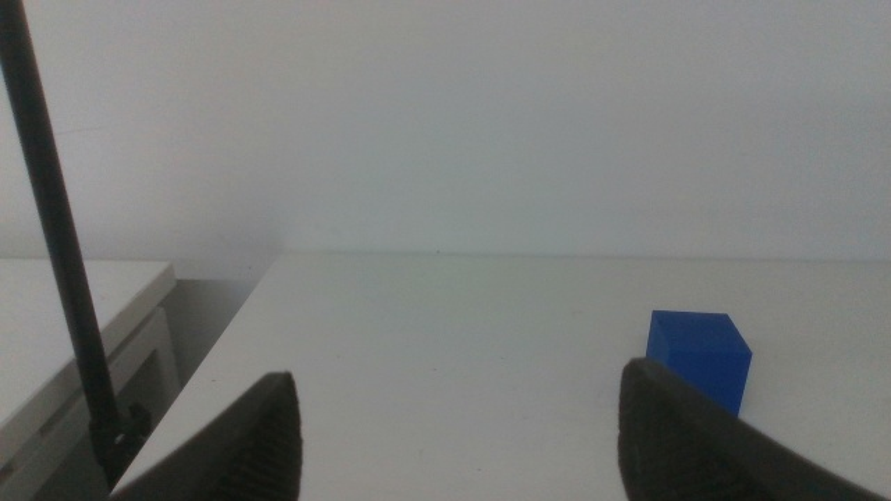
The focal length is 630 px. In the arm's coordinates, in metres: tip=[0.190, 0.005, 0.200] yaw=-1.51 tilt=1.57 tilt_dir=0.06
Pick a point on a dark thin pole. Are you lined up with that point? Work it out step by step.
Dark thin pole: at (17, 50)
Spot straight below the gripper: below the image
Error right in the image ~ -0.269 m
Error up in the image ~ 0.311 m
Image right, in the arm's axes = (cos(yaw), sin(yaw)) = (cos(-1.51), sin(-1.51)) = (0.061, -0.998)
Image up, in the arm's axes = (-sin(yaw), cos(yaw)) = (0.998, 0.061)
Move = error right * image right + error up * image up = -0.269 * (0.061, -0.998) + 0.311 * (0.998, 0.061) = (0.294, 0.287) m
New position = tip + move = (0.190, 0.005) + (0.294, 0.287) = (0.484, 0.292) m
Length of the move = sqrt(0.294**2 + 0.287**2) = 0.411 m
Lined up (within 0.02 m)? 0.411 >= 0.02, so no
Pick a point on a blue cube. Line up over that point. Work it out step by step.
Blue cube: at (698, 345)
Spot straight below the gripper: below the image
Error right in the image ~ 0.152 m
Error up in the image ~ 0.240 m
Image right, in the arm's axes = (cos(yaw), sin(yaw)) = (cos(-1.51), sin(-1.51)) = (0.061, -0.998)
Image up, in the arm's axes = (-sin(yaw), cos(yaw)) = (0.998, 0.061)
Move = error right * image right + error up * image up = 0.152 * (0.061, -0.998) + 0.240 * (0.998, 0.061) = (0.249, -0.137) m
New position = tip + move = (0.190, 0.005) + (0.249, -0.137) = (0.439, -0.132) m
Length of the move = sqrt(0.249**2 + (-0.137)**2) = 0.284 m
Lined up to begin with (within 0.02 m)? 0.284 >= 0.02, so no
